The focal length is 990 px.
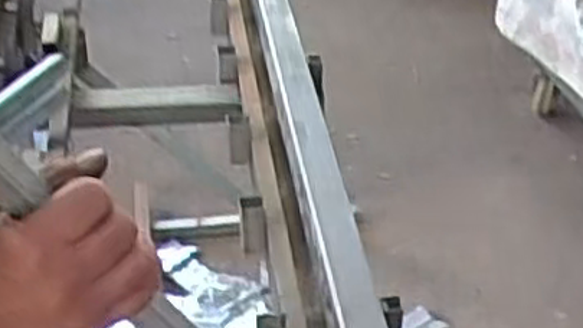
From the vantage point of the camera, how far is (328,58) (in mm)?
2961

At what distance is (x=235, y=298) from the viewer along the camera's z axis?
84.50 inches

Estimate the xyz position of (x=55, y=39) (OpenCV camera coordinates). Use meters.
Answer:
(-0.321, -0.169, 1.388)

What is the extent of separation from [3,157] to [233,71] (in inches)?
31.47

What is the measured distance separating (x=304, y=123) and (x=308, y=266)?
0.20 m

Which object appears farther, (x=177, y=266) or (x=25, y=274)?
(x=177, y=266)

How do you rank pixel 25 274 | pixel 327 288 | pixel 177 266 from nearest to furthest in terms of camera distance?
1. pixel 25 274
2. pixel 327 288
3. pixel 177 266

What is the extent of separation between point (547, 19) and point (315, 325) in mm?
1848

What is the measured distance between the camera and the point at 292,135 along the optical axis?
3.701 ft

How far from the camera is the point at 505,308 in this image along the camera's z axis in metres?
2.15

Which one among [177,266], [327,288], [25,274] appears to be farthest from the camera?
[177,266]

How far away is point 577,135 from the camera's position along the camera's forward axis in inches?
112.75

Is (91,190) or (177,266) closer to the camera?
(91,190)

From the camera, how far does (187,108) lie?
1297mm

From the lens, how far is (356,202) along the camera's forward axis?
253.3cm

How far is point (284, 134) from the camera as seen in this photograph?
115.7cm

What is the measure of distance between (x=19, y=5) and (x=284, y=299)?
2.497 ft

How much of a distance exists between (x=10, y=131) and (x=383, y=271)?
1303mm

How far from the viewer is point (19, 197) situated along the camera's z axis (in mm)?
530

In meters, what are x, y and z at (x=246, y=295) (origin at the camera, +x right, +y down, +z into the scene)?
(-0.097, 0.288, 2.164)

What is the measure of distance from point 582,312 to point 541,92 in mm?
856

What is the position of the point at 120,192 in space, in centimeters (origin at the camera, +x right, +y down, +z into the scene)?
(-41.7, 7.0, 245.6)
